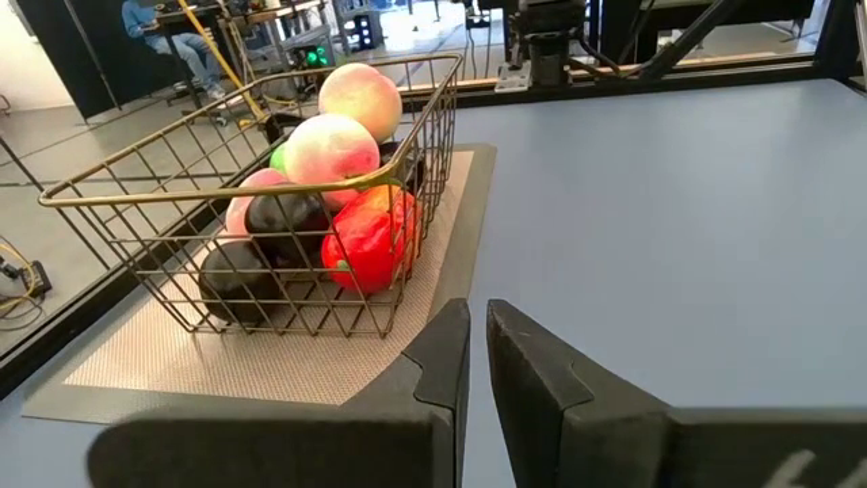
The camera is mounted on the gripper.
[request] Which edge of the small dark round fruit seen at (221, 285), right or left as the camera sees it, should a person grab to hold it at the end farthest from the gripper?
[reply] Left
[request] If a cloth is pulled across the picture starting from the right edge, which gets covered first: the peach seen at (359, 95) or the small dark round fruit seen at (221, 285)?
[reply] The peach
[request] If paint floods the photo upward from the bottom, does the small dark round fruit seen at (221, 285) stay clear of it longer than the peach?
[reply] No
